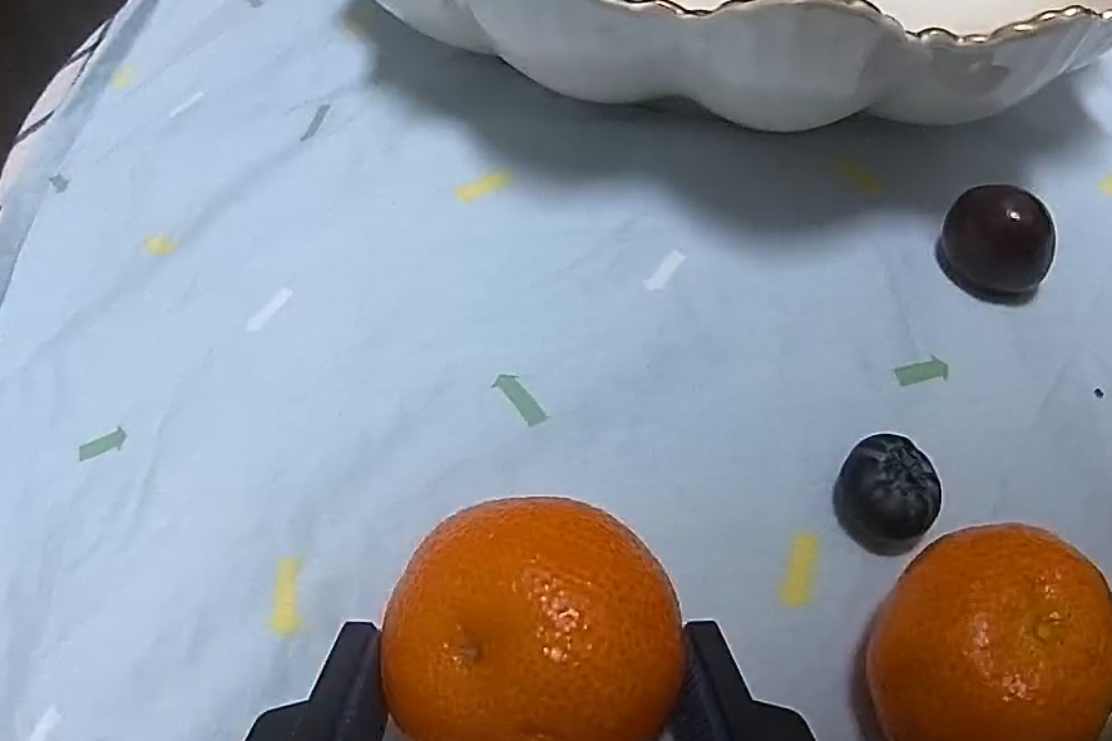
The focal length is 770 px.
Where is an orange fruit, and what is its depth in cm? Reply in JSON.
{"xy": [533, 626], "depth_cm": 10.1}
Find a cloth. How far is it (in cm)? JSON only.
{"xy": [310, 281], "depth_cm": 18.2}
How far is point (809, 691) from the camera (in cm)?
12.4
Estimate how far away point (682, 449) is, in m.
0.151
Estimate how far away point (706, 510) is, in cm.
14.4
